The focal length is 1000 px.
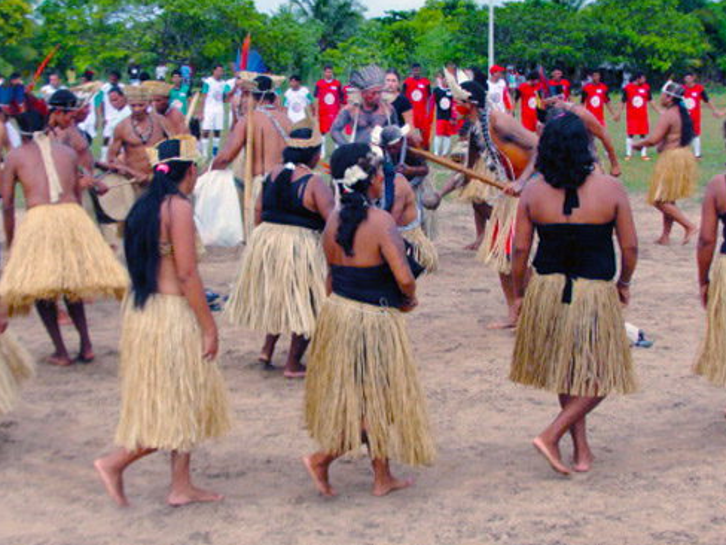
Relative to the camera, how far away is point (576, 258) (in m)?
4.74

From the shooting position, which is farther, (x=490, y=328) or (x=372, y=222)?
(x=490, y=328)

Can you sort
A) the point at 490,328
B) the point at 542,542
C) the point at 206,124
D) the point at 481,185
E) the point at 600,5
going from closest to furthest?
the point at 542,542
the point at 490,328
the point at 481,185
the point at 206,124
the point at 600,5

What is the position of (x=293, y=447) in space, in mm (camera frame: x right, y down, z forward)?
(-373, 942, 5356)

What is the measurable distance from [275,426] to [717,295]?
2519mm

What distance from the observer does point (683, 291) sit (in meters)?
8.81

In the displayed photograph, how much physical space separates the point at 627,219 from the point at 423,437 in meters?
1.38

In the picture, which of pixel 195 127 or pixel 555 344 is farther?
pixel 195 127

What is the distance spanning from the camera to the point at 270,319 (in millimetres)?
6423

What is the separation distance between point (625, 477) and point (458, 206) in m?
9.28

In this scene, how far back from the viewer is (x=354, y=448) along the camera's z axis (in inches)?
176

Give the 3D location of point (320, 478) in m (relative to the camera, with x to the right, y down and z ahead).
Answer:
(-0.20, 0.96, 4.62)

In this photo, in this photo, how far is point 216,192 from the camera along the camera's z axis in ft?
27.5

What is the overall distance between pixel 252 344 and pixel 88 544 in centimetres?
334

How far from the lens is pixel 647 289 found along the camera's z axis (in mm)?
8901

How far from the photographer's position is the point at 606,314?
4753 millimetres

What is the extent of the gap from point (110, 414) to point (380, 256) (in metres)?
2.34

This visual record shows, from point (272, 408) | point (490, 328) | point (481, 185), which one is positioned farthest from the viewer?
point (481, 185)

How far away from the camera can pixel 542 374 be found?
4.87 meters

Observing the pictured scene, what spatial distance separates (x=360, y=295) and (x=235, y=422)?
1.67 metres

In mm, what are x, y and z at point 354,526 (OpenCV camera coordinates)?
(-36, 1105, 4330)

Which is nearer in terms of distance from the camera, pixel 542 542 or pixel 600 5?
pixel 542 542

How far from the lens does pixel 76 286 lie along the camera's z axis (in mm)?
6384
